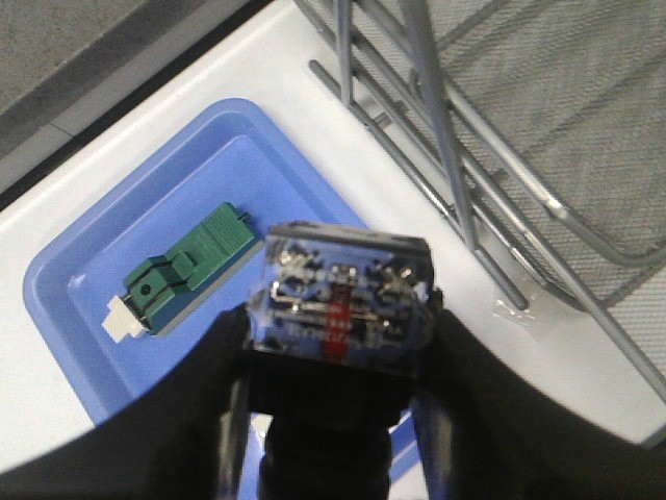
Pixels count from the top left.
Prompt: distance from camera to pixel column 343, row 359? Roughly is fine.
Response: Around 0.10 m.

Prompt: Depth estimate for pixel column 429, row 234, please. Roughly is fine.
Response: Around 0.42 m.

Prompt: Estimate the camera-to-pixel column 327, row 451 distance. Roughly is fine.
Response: Around 0.11 m.

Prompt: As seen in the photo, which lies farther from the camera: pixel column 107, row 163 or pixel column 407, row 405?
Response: Pixel column 107, row 163.

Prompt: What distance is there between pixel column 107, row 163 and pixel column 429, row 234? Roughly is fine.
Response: Around 0.30 m.

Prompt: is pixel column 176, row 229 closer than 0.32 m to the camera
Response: No.

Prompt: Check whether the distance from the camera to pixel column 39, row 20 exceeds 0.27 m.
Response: Yes.

